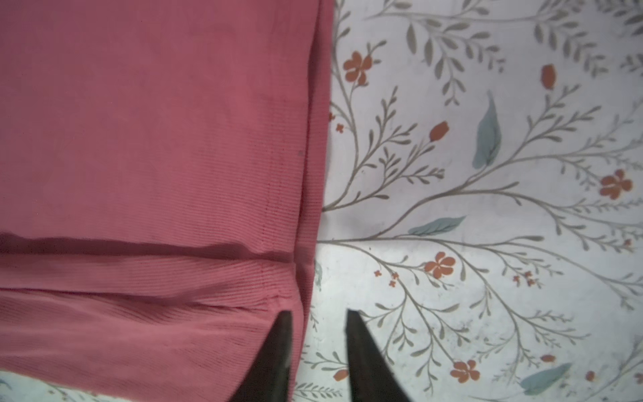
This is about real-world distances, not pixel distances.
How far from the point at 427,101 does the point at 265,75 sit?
77 mm

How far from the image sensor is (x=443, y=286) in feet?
0.425

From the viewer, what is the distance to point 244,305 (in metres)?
0.122

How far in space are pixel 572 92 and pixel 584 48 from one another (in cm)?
1.7

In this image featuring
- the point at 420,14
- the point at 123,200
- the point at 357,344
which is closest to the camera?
the point at 357,344

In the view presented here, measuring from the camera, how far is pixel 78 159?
117 millimetres

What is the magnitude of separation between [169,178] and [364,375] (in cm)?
12.0

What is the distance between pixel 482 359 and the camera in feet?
0.464

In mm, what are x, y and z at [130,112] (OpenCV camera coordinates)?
(-93, -38, 110)

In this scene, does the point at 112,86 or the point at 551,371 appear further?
the point at 551,371

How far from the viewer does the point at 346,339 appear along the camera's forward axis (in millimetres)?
90

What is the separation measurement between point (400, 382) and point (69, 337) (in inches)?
8.33

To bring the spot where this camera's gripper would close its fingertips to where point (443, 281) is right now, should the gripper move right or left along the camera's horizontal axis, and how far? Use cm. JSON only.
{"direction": "right", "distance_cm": 7.2}

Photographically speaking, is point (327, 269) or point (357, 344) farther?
point (327, 269)

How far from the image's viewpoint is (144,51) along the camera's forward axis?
0.103m

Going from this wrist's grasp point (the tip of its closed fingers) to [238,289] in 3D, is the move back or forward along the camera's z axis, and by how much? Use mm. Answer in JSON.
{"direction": "forward", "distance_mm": 24}

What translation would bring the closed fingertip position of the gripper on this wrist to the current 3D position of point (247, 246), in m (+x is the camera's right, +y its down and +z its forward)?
(-0.039, -0.024, 0.030)

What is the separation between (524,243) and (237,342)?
17.0 cm

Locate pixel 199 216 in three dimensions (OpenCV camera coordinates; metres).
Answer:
(-0.066, 0.010, 0.122)

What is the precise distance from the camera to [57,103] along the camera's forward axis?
110 mm

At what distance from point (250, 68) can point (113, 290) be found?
0.430ft

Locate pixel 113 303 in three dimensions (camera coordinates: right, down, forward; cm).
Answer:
(-11.1, 5.4, 12.0)

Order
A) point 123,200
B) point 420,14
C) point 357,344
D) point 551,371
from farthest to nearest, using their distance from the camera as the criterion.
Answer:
point 551,371 > point 123,200 > point 420,14 > point 357,344

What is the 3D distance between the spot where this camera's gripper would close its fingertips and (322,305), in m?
0.043

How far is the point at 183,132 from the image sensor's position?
0.366ft

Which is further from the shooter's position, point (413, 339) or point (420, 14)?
point (413, 339)

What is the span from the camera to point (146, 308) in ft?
0.397
